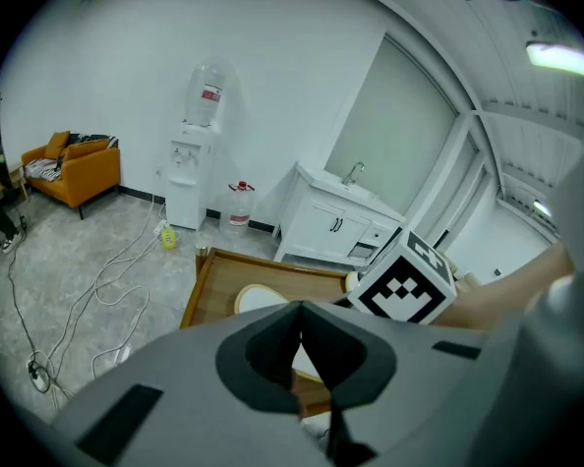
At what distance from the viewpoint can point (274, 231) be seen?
62.09 inches

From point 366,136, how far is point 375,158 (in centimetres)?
27.4

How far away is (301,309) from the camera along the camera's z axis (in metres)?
0.100

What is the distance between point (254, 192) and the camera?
136.9 cm

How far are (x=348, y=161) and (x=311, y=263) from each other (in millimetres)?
1118

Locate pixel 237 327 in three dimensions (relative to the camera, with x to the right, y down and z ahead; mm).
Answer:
(-27, 47, 64)

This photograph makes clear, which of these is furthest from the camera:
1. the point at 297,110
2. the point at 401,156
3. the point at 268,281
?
the point at 401,156

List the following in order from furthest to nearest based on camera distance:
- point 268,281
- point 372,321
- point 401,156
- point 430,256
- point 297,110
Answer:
point 401,156, point 297,110, point 268,281, point 430,256, point 372,321

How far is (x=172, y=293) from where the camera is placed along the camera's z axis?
0.742m

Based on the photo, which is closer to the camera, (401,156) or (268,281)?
(268,281)

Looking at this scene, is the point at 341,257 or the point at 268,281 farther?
the point at 341,257

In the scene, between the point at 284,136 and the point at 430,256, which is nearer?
the point at 430,256

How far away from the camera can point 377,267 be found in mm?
106

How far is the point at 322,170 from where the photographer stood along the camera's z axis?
1314 mm

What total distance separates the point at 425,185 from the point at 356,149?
129.3 cm

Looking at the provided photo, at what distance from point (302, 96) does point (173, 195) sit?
132.0 cm

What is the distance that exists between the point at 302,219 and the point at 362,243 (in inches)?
25.37

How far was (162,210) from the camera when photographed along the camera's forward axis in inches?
48.32

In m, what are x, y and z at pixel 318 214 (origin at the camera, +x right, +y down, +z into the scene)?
(0.185, -0.133, 1.032)

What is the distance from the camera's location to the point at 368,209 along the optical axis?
1.046m

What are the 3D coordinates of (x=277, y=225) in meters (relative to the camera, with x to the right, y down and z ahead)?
(-0.151, -0.083, 1.549)

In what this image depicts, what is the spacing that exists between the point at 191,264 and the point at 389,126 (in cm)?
224.5

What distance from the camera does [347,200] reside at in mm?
982
